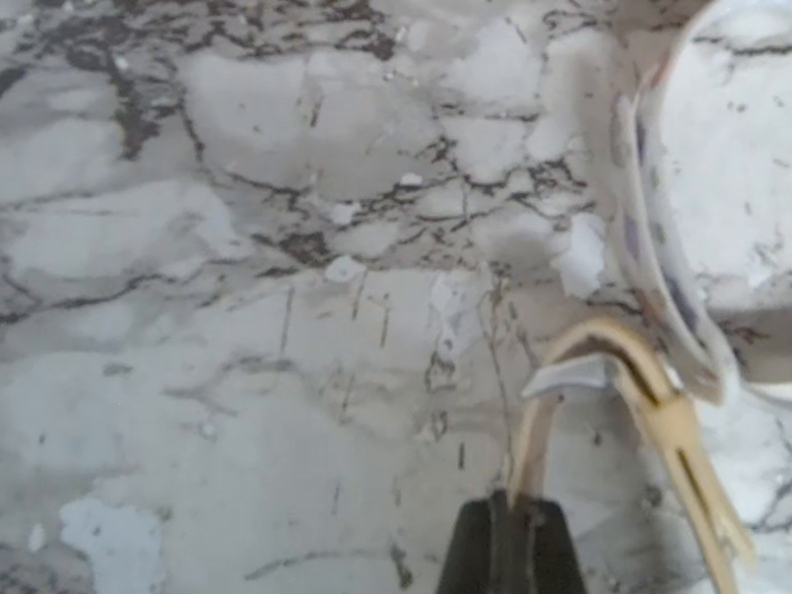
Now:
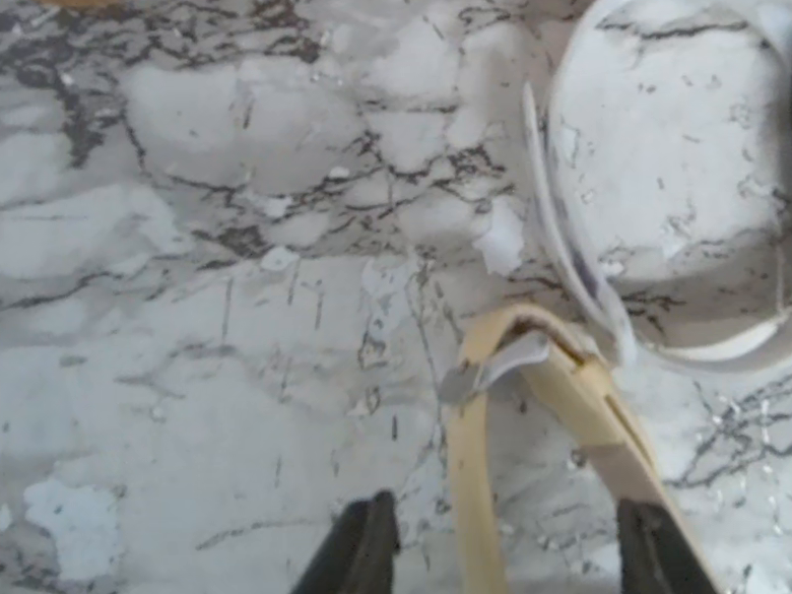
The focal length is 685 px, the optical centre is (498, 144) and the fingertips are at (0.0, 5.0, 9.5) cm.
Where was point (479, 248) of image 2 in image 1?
[557, 268]
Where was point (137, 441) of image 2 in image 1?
[185, 459]
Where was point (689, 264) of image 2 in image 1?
[775, 295]
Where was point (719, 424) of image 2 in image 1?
out of view
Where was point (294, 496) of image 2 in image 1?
[352, 525]
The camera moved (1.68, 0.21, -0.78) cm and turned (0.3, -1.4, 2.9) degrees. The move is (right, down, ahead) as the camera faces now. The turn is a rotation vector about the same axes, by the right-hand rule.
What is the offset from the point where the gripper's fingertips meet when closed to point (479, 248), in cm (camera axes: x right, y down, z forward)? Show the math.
In image 1: (557, 268)
Lens distortion: small
Corrected for the turn = (557, 268) rotated by (-0.3, 1.4, -2.9) degrees = (580, 268)
Parallax in x = 580 − 479 = 101 px
Pixels from centre = 580 − 498 = 82 px
Depth = (focal length × move right − pixels from centre × move ahead) / parallax = (685 × 1.68 − 82 × (-0.78)) / 101 = (1150.8 − (-63.96)) / 101 = 1214.76 / 101 = 12.0 cm
Right of the camera = (x − centre x) × depth / focal length = (479 − 498) × 12.0 / 685 = -0.3 cm
Down from the camera = (y − centre y) × depth / focal length = (248 − 144) × 12.0 / 685 = 1.8 cm
From the fingertips = (right, down, depth) − fingertips = (-0.3, 1.8, 12.0) − (0.0, 5.0, 9.5) = (-0.3, -3.2, 2.5) cm
Between the fingers? no
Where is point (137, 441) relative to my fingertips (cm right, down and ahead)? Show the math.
In image 1: (185, 459)
Lens distortion: small
Corrected for the turn = (185, 459) rotated by (-0.3, 1.4, -2.9) degrees = (220, 475)
Parallax in x = 220 − 137 = 83 px
Pixels from centre = 220 − 498 = -278 px
Depth = (focal length × move right − pixels from centre × move ahead) / parallax = (685 × 1.68 − (-278) × (-0.78)) / 83 = (1150.8 − 216.84) / 83 = 933.96 / 83 = 11.3 cm
Right of the camera ≈ -6.0 cm
Down from the camera ≈ 4.5 cm
From the fingertips = (right, down, depth) − fingertips = (-6.0, 4.5, 11.3) − (0.0, 5.0, 9.5) = (-6.0, -0.5, 1.8) cm
Between the fingers? no
